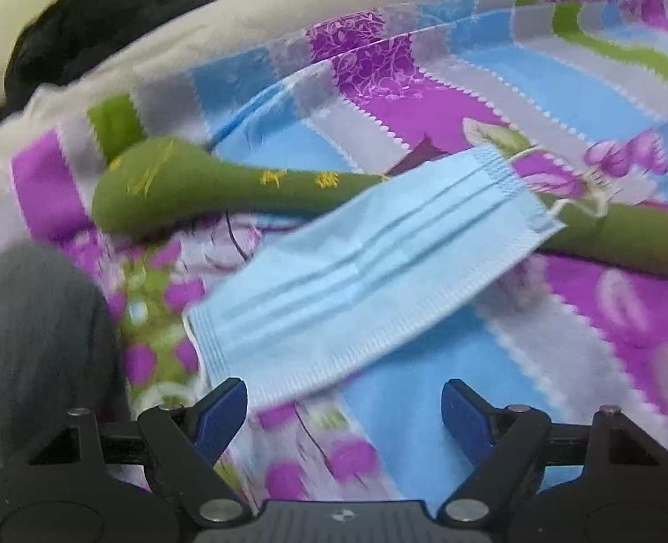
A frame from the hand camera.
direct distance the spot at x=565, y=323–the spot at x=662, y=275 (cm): 6.9
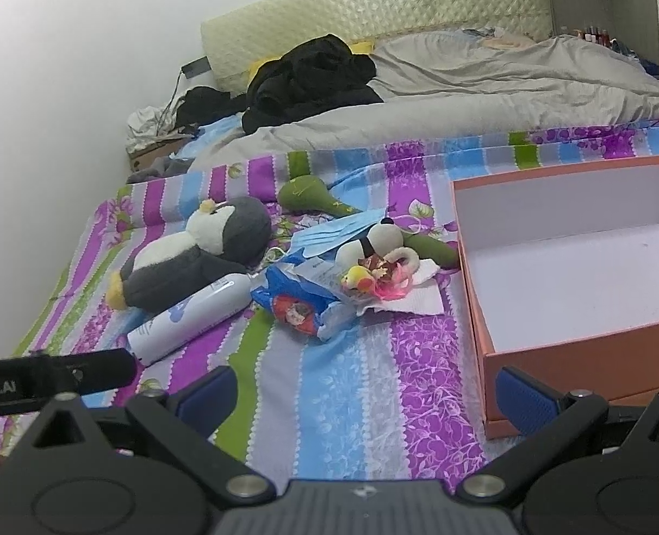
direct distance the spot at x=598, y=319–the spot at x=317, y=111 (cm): 97.9
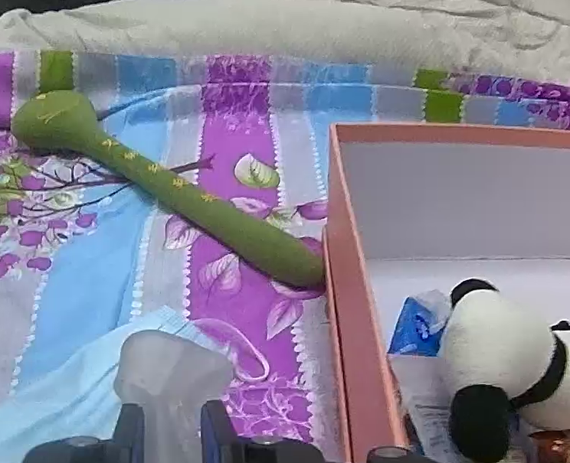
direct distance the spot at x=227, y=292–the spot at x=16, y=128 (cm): 37.8
